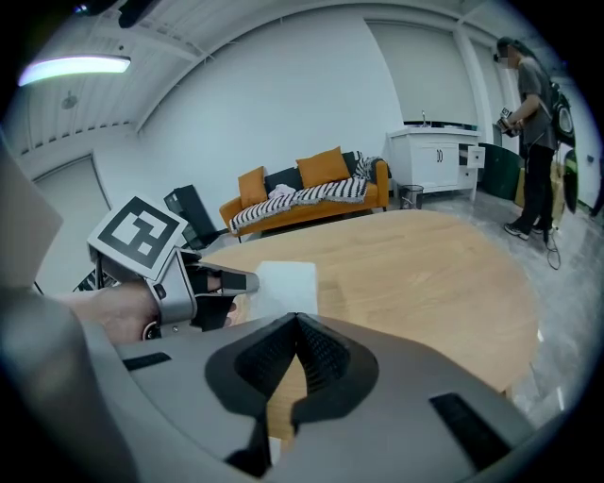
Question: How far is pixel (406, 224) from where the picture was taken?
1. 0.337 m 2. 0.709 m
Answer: 1

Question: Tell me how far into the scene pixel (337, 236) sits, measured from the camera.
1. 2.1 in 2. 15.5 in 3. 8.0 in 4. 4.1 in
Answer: 2

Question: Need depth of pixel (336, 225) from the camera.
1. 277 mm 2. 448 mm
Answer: 2

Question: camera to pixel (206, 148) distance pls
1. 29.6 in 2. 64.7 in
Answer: 2

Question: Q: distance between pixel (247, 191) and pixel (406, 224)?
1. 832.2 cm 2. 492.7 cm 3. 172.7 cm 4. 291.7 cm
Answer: 3

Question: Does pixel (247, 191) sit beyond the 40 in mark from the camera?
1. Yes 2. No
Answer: 1

